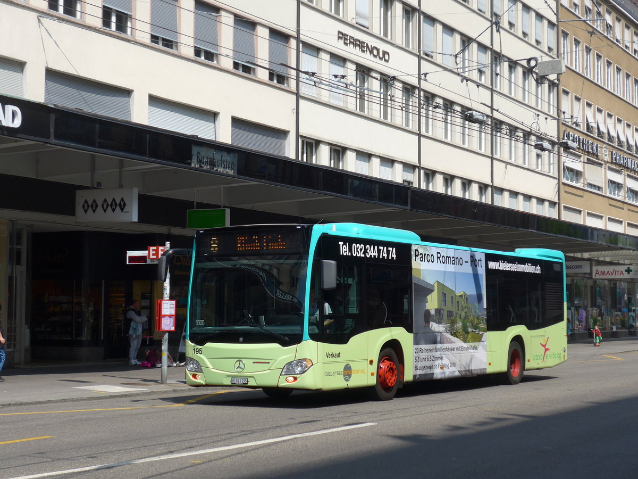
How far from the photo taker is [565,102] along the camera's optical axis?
48.5 meters

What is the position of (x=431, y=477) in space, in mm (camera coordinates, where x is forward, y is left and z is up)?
(7461, -983, -2069)

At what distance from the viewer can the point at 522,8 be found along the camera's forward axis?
44.1m

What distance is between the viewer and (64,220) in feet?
69.5

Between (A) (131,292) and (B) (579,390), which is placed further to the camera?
(A) (131,292)

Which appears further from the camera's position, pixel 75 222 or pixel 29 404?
pixel 75 222

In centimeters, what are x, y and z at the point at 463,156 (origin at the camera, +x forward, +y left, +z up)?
(3778, -636, 366)

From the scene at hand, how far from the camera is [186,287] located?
2481cm

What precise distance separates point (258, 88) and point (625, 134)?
38.2 meters

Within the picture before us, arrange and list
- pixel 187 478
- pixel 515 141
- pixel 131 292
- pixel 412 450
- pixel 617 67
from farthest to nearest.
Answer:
pixel 617 67 > pixel 515 141 > pixel 131 292 > pixel 412 450 > pixel 187 478

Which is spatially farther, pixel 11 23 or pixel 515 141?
pixel 515 141

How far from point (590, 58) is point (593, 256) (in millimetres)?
12634

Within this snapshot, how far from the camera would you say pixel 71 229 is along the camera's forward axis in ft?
75.7

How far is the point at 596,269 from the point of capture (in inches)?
1827

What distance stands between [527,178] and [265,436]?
36.2m

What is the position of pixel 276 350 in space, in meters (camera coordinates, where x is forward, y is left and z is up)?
(12.41, 0.61, -1.60)

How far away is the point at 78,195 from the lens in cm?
1877

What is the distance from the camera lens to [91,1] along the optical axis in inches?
814

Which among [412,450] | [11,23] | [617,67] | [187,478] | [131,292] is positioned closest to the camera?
[187,478]

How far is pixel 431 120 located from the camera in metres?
35.6

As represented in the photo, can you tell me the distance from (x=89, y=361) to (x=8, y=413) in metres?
10.7

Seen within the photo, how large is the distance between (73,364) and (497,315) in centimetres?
1150

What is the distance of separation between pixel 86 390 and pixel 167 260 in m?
3.46
